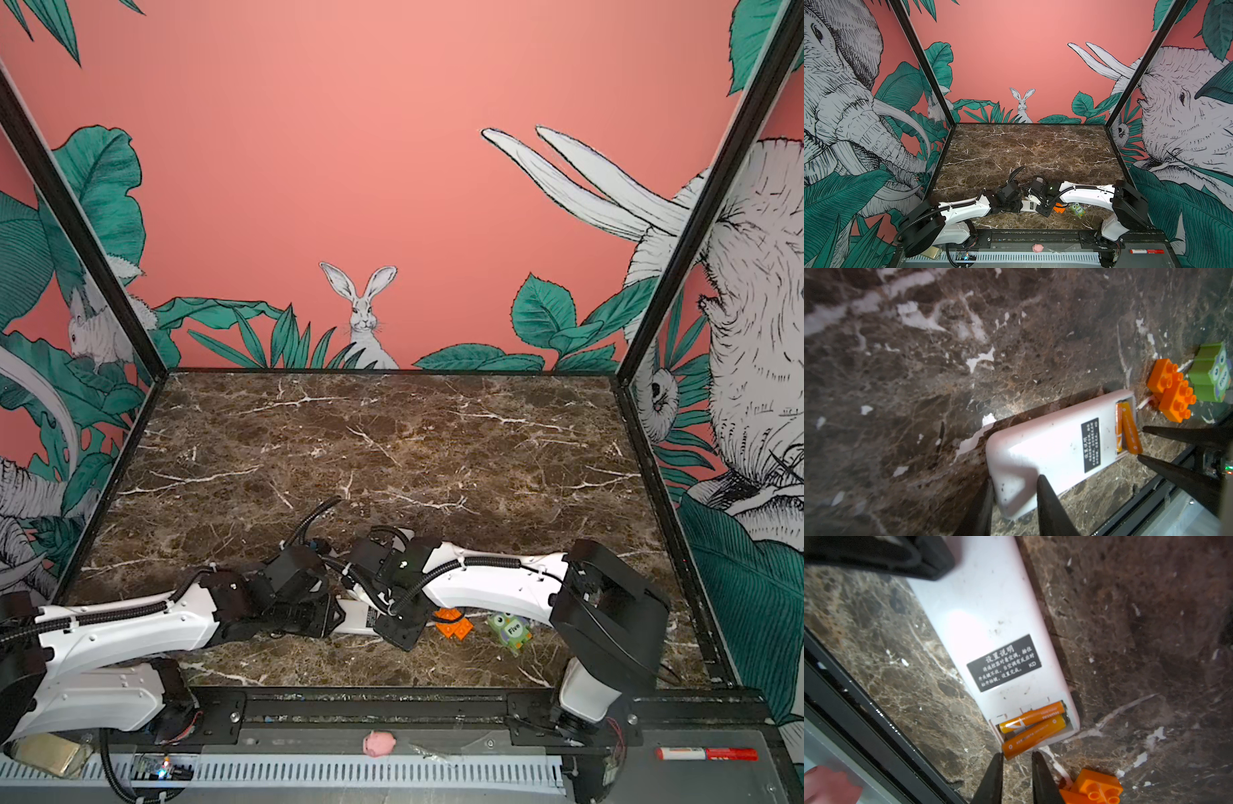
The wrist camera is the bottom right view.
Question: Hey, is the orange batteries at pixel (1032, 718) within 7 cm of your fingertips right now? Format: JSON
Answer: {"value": true}

